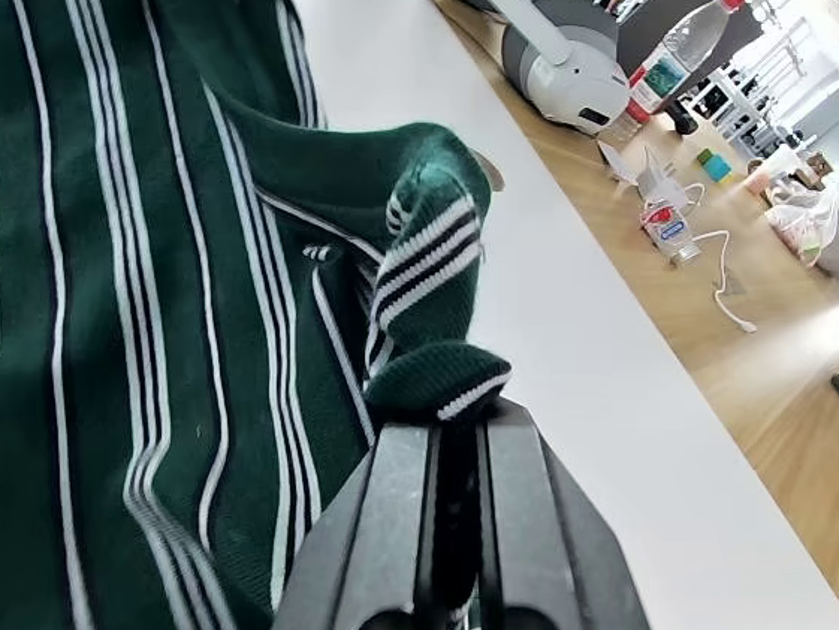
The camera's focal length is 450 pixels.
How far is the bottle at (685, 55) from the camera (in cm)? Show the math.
Physical size ≈ 6.6 cm
Edges: (665, 35), (697, 67)
Apparent size = √((697 - 665)² + (67 - 35)²) = 45 px
Depth = focal length × physical size / apparent size = 450 × 6.6 / 45 = 66.0 cm
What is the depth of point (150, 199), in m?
0.165
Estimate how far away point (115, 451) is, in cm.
12.9
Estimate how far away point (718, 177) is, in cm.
103.9
